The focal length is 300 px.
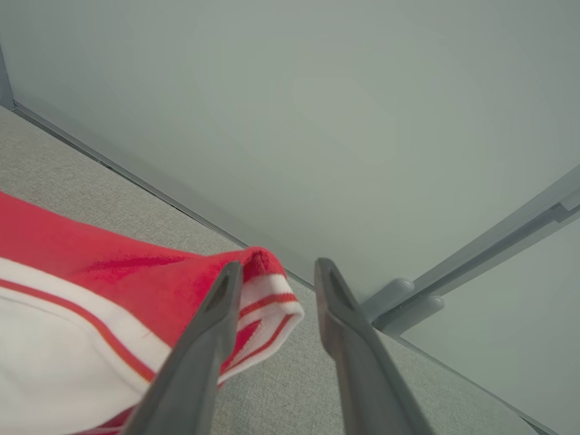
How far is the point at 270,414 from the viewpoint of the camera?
8.49 inches

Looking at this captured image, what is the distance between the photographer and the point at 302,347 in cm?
26.3

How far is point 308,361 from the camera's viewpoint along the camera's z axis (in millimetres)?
258

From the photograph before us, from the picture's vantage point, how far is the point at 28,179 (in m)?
0.236

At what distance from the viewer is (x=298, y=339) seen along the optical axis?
0.876ft

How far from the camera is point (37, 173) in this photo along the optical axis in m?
0.243
